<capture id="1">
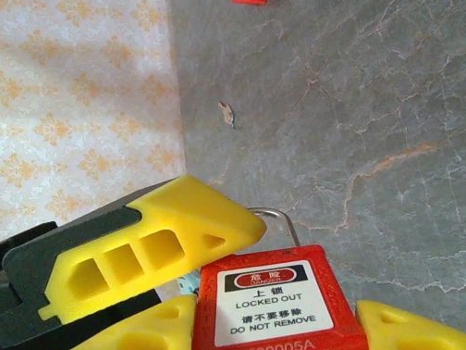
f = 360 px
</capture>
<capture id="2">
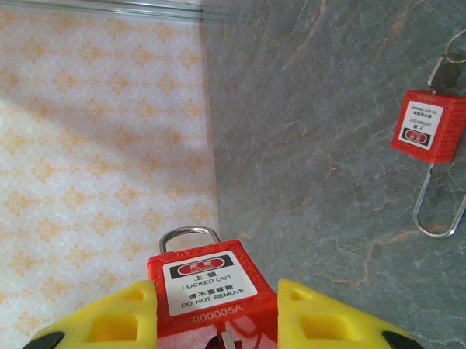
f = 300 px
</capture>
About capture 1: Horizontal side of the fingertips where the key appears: left
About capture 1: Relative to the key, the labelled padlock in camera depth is closer.
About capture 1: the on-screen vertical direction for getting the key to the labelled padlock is down
